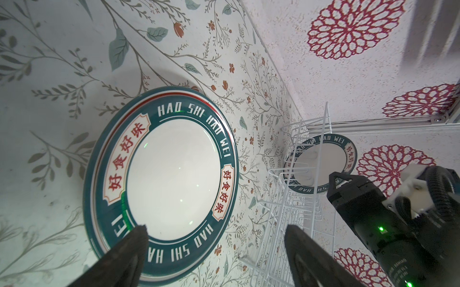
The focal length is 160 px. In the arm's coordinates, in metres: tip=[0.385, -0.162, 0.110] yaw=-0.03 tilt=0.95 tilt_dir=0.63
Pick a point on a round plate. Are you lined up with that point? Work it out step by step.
Round plate: pixel (162, 176)
Spot straight below the gripper: (139, 201)
Error right in the image ≈ 0.028 m
Error up in the image ≈ 0.019 m
Image right, in the arm's axes = (cos(yaw), sin(yaw)) = (cos(-0.03), sin(-0.03)) = (1.000, -0.030)
Image up, in the arm's axes = (-sin(yaw), cos(yaw)) = (0.030, 1.000)
Move = error right × image right + error up × image up = 0.028 × (1.000, -0.030) + 0.019 × (0.030, 1.000) = (0.029, 0.018) m
Target = tip + move = (0.385, -0.162) + (0.029, 0.018) = (0.414, -0.144) m
Length of the move = √(0.029² + 0.018²) = 0.034 m
Lined up (within 0.02 m)? 0.034 ≥ 0.02, so no
